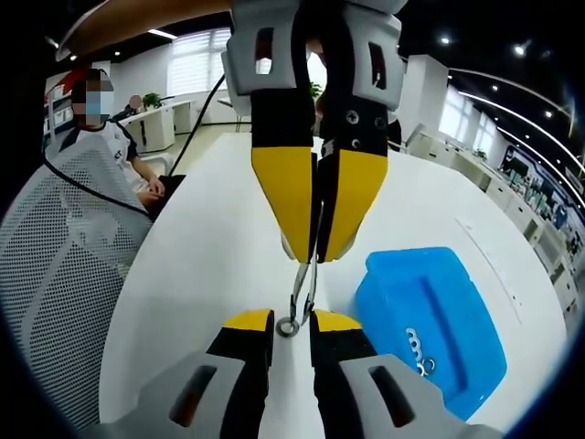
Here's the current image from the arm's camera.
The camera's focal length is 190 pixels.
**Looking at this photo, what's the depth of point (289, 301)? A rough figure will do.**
17 centimeters

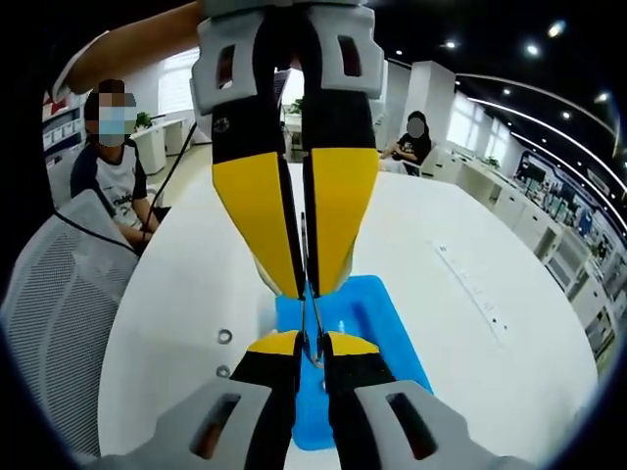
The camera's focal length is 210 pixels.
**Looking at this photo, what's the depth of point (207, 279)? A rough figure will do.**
26 centimeters

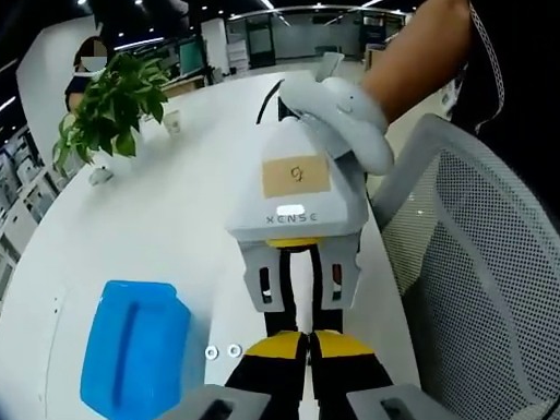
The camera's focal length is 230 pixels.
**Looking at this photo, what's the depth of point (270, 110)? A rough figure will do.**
72 centimeters

